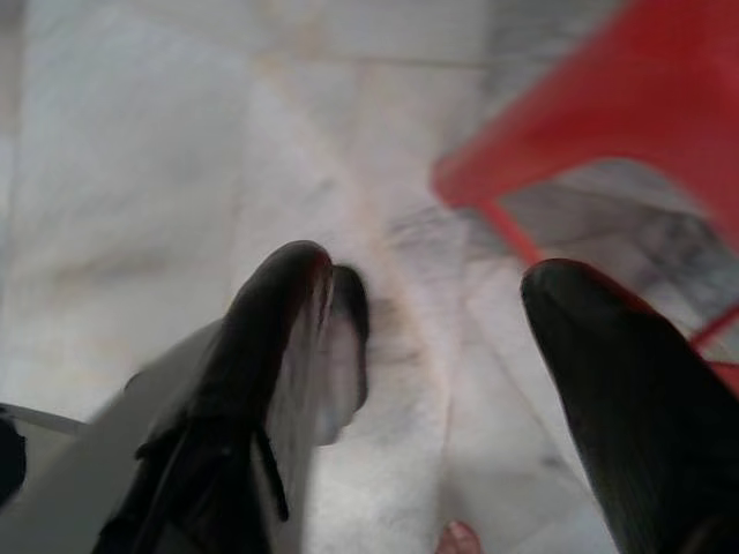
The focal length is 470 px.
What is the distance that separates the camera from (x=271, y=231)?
633 mm

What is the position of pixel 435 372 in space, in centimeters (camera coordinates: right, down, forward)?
(8.6, 13.5, 64.3)

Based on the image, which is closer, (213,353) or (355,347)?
(213,353)

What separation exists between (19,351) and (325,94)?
0.556 metres

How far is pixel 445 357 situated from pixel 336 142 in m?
0.322

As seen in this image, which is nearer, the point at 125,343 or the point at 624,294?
the point at 624,294

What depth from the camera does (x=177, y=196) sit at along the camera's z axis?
63.3 centimetres

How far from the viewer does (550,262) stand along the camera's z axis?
0.320 feet

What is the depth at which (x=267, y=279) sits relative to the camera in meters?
0.083

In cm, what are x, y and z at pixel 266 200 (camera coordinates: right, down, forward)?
(-14.2, -9.7, 63.0)

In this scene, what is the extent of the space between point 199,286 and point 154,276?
64 mm

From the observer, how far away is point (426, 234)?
62.8 cm

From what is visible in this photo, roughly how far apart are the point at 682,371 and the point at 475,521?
0.686 m

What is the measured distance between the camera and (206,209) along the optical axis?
0.633 m

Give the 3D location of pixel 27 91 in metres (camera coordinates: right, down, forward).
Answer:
(-0.467, -0.245, 0.633)

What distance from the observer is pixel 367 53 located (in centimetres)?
61.2

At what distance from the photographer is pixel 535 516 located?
2.136 feet

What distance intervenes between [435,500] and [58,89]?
2.498ft

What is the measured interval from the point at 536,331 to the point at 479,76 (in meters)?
0.585

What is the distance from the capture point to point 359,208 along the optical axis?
0.628 metres
